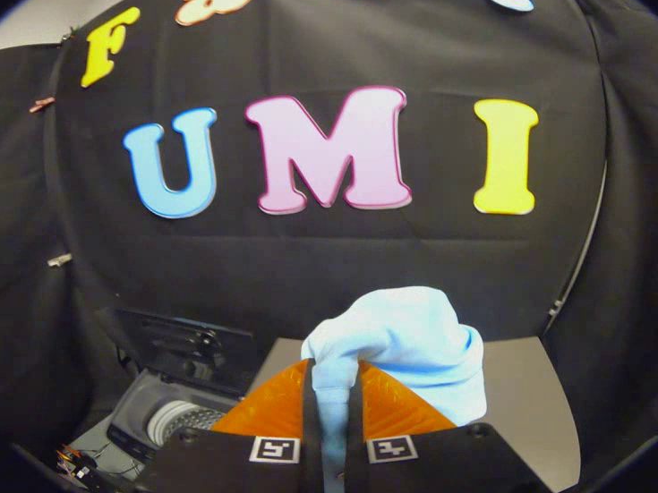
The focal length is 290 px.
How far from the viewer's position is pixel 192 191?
2.294ft

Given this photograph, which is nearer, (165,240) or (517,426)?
(517,426)

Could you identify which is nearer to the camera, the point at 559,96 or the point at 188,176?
the point at 559,96

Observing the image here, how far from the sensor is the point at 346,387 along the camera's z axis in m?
0.115

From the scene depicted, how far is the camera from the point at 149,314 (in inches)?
19.13

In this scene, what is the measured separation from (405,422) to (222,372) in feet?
1.767

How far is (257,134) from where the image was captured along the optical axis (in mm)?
616

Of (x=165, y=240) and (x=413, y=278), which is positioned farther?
(x=165, y=240)

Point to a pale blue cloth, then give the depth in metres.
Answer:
[414,344], 0.146 metres

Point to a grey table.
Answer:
(530,407)

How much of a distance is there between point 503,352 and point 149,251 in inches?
36.36

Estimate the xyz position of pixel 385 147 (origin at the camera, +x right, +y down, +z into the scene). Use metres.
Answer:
(0.117, -0.238, 0.574)

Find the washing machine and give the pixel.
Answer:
[176, 416]

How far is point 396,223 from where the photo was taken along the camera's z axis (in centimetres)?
63.8

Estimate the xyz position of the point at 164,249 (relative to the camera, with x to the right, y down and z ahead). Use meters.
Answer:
(-0.489, 0.012, 0.775)

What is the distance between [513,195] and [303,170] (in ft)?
1.571

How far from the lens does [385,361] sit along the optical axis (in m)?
0.146

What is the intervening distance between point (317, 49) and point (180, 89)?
1.225ft

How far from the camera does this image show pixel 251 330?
84.1 cm

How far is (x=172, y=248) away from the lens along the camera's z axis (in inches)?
30.27
